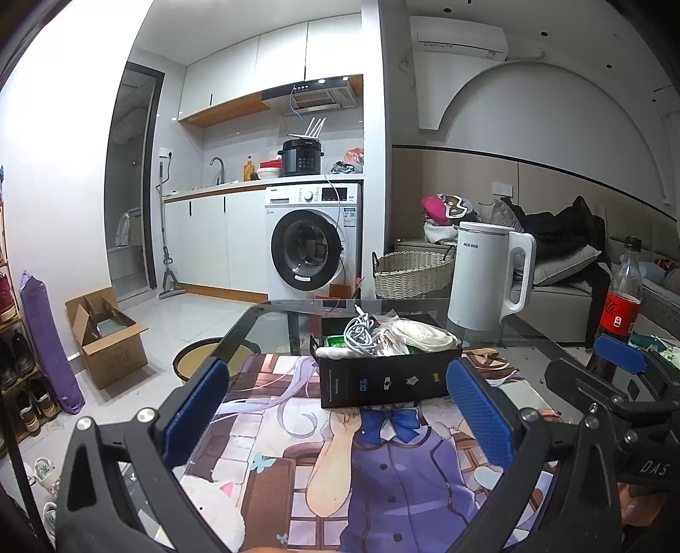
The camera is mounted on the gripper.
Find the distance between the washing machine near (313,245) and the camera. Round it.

Somewhere near 1.6 metres.

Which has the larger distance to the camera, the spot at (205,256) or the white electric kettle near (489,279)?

The spot at (205,256).

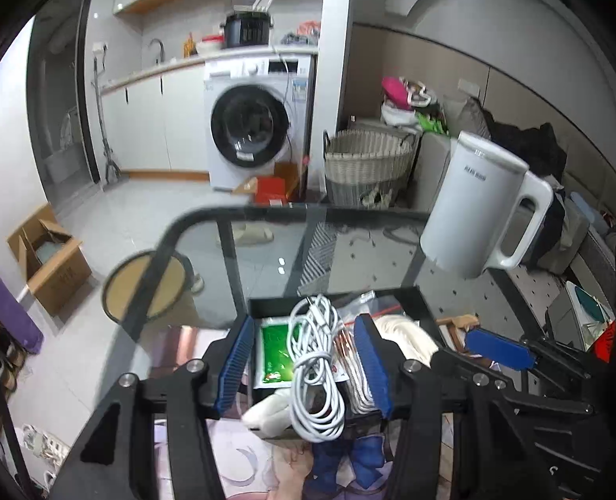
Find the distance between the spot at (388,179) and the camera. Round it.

Somewhere near 1.1 metres.

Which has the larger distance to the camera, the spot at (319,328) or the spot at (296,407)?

The spot at (319,328).

